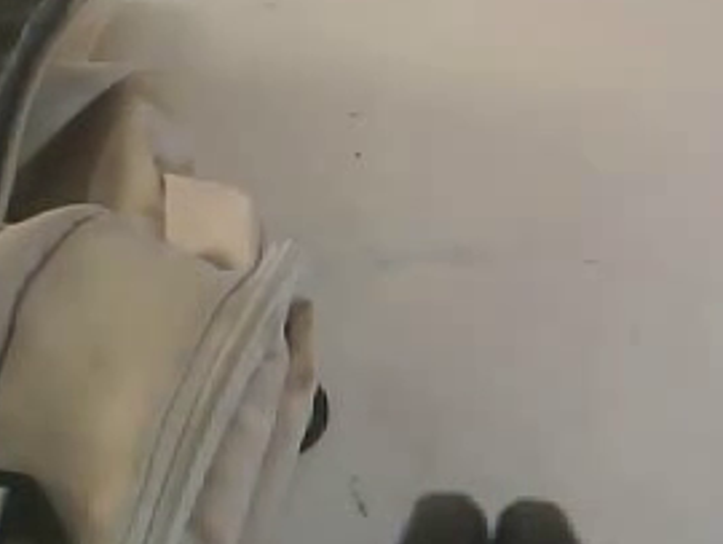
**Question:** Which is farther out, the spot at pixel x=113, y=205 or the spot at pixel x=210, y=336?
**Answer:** spot at pixel x=113, y=205

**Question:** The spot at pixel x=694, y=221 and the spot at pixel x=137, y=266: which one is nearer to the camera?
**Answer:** spot at pixel x=137, y=266

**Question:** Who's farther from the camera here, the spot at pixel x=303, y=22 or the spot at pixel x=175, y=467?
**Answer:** spot at pixel x=303, y=22

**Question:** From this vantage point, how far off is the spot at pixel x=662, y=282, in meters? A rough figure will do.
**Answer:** 0.51

